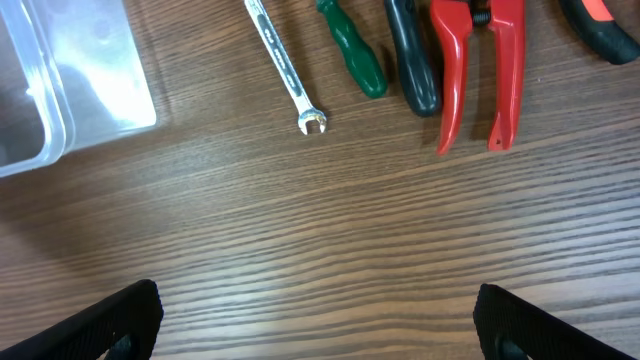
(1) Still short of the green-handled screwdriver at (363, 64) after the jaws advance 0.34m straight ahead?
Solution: No.
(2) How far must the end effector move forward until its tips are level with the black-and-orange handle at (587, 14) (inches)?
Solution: Approx. 5.1in.
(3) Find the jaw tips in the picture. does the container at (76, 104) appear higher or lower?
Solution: In the picture, the container at (76, 104) appears higher than the jaw tips.
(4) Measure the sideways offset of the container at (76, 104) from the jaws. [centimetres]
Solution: Close to 19.7cm to the left.
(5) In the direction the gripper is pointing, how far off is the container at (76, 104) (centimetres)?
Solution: Approx. 18.9cm.
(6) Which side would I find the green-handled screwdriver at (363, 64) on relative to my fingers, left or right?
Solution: It's right for the green-handled screwdriver at (363, 64).
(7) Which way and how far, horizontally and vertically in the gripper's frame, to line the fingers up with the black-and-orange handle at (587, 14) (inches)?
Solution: Shift 5.9in to the right and 3.1in up.
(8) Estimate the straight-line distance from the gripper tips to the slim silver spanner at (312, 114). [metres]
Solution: Estimated at 0.153m.
